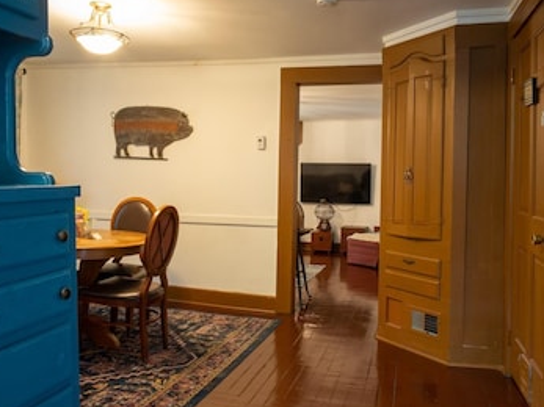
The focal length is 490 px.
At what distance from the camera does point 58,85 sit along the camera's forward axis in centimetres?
506

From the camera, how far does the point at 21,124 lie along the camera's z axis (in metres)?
5.13

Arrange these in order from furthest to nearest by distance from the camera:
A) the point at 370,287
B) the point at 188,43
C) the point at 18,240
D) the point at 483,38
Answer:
the point at 370,287 > the point at 188,43 > the point at 483,38 > the point at 18,240

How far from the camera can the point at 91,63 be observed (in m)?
4.89

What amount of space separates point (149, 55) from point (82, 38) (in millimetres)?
1504

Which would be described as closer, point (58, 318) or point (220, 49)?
point (58, 318)

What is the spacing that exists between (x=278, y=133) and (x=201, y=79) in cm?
94

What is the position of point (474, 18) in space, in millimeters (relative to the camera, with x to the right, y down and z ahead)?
(1290, -1184, 3088)

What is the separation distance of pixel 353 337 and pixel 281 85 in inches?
90.2

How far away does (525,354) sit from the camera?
265 centimetres

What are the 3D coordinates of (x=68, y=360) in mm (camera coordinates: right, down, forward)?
(-568, 439, 1365)

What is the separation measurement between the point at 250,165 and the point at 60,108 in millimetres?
2140

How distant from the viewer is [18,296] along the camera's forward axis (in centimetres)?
118

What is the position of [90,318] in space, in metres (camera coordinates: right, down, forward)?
(-1.28, 0.81, 3.45)

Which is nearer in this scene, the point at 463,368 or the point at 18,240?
the point at 18,240

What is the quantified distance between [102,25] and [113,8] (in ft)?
0.78

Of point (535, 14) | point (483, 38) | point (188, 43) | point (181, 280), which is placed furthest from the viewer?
point (181, 280)

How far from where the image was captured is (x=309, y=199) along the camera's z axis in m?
8.64

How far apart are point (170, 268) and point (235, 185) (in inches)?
42.6

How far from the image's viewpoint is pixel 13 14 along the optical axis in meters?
1.27

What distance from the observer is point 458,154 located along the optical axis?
10.3 feet

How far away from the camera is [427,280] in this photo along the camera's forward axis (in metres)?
3.33
